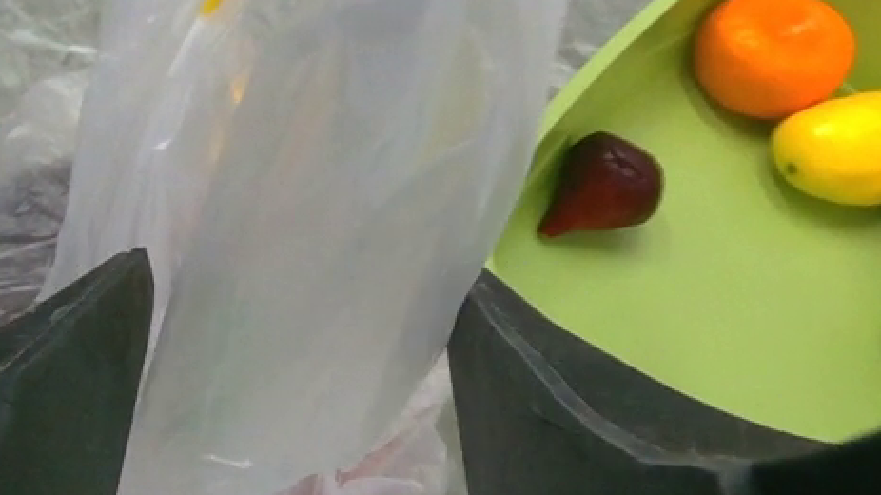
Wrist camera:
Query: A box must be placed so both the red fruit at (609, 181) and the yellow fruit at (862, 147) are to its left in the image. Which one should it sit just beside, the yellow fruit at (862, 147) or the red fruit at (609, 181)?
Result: the yellow fruit
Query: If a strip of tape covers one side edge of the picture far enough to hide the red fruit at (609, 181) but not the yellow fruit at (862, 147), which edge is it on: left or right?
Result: left
